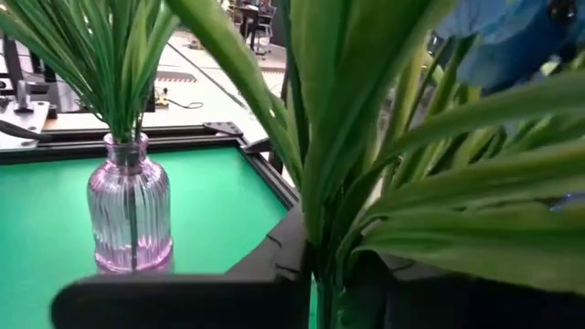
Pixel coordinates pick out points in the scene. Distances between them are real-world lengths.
Query: How far does the spot at x=308, y=221 sit from the spot at x=361, y=202?
Result: 15 mm
Query: Let me know the depth of the spot at x=322, y=285.
Result: 85 mm
Query: Which of these two is further from the camera: the spot at x=132, y=159, the spot at x=539, y=250?
Result: the spot at x=132, y=159
